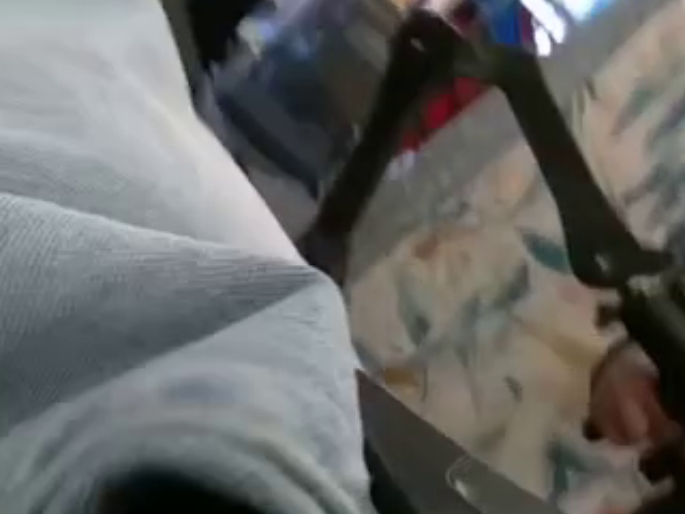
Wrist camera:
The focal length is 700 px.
- the surface at 437,335 to the surface at 493,452 depth separation: 0.33 m
- deeper object, the surface at 409,307 vs the surface at 529,465: The surface at 409,307
- the surface at 512,433 z-depth: 2.08 m
- the surface at 591,474 camera range: 1.89 m
- the surface at 679,35 camera distance: 2.30 m
